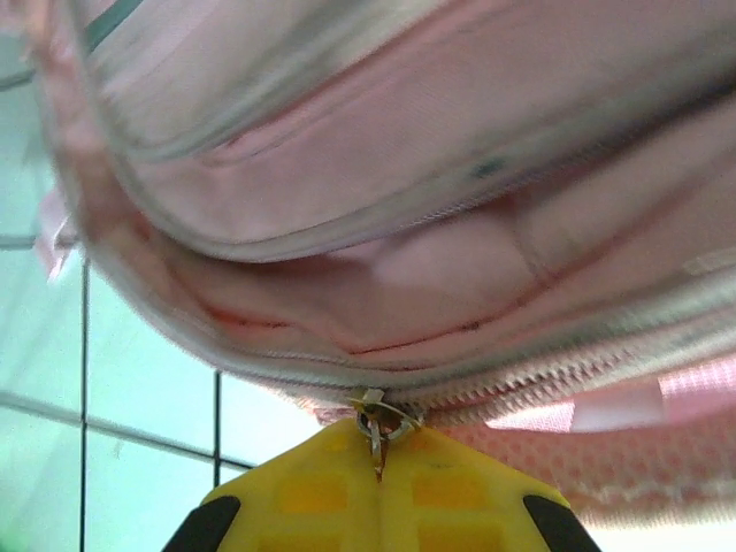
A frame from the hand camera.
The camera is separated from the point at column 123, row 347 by 23.5 centimetres.
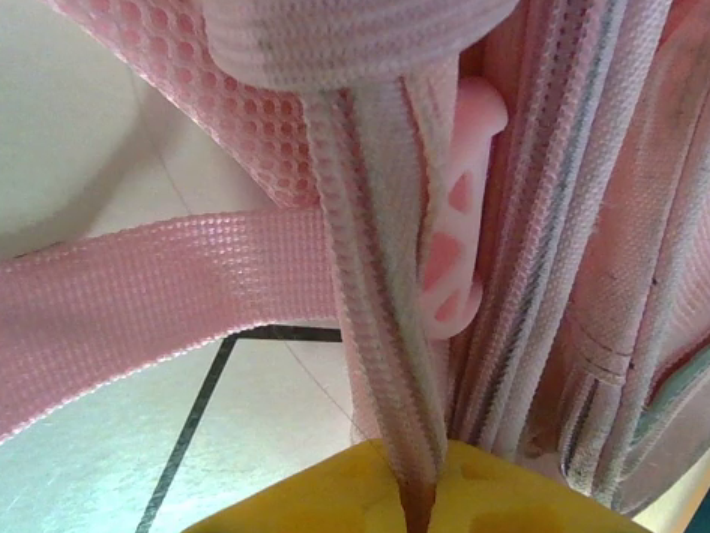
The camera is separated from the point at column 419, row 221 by 7.0 centimetres.
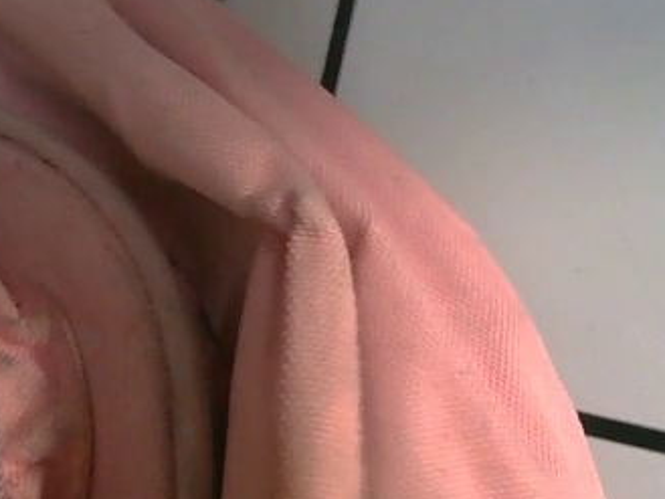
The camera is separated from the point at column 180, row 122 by 11.5 centimetres.
